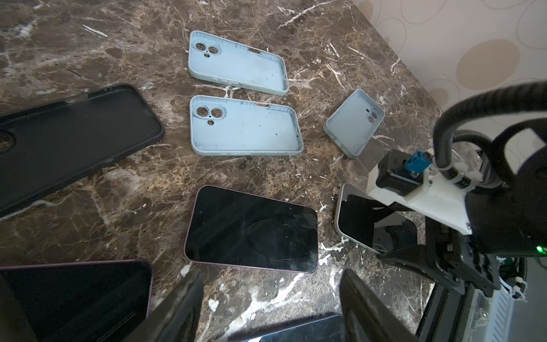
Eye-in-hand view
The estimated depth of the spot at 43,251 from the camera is 15.2 centimeters.
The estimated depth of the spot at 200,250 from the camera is 18.2 centimeters.
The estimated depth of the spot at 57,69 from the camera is 20.0 centimeters.
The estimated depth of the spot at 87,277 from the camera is 15.0 centimeters.
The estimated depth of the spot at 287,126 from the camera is 28.7 centimeters.
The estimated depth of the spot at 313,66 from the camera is 37.0 centimeters.
